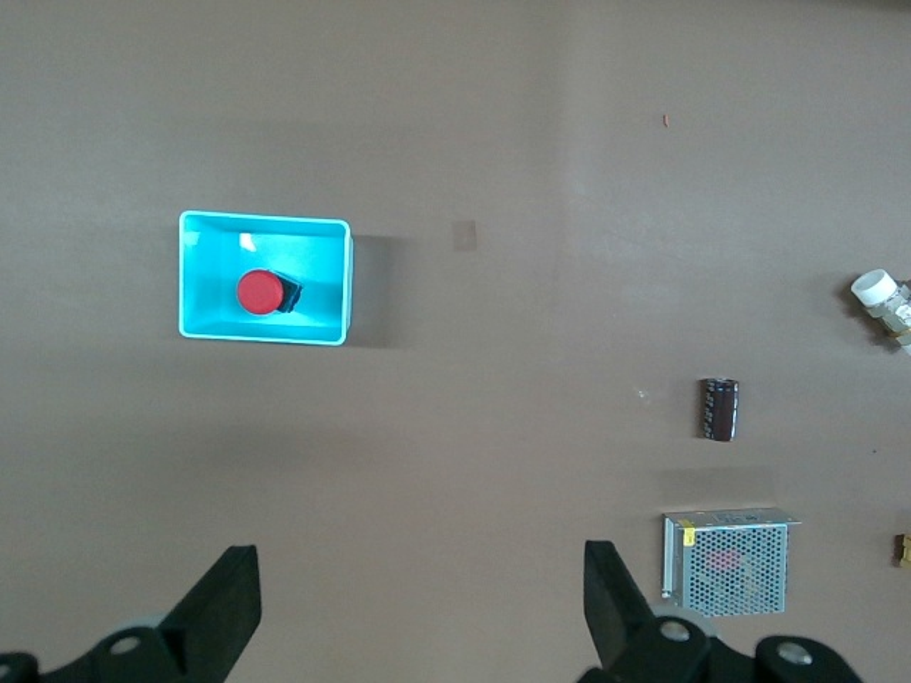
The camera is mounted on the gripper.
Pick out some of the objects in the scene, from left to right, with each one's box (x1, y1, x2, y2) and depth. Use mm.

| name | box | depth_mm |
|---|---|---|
| blue plastic bin | [178, 211, 353, 346] | 524 |
| metal power supply | [662, 508, 800, 618] | 563 |
| small yellow object | [679, 519, 696, 546] | 554 |
| black cylindrical capacitor | [703, 378, 739, 441] | 558 |
| clear bottle white cap | [851, 269, 898, 307] | 545 |

